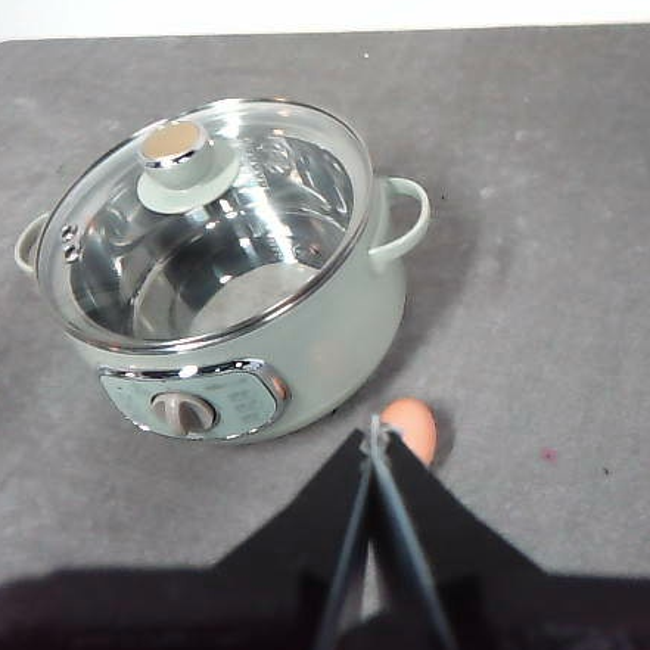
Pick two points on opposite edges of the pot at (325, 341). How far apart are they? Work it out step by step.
Actual size ≈ 21.9 cm
Edge pixels: (95, 367), (374, 174)
Apparent size = √((374 − 95)² + (367 − 174)²) = 339 px
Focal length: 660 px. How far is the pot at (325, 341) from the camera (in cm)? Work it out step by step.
Depth = focal length × actual size ÷ apparent size = 660 × 21.9 ÷ 339 = 42.6 cm
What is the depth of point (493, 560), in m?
0.083
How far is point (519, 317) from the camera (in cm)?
51.6
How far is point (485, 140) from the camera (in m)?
0.651
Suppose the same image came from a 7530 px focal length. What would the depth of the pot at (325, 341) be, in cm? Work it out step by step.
Depth = focal length × actual size ÷ apparent size = 7530 × 21.9 ÷ 339 = 486.5 cm
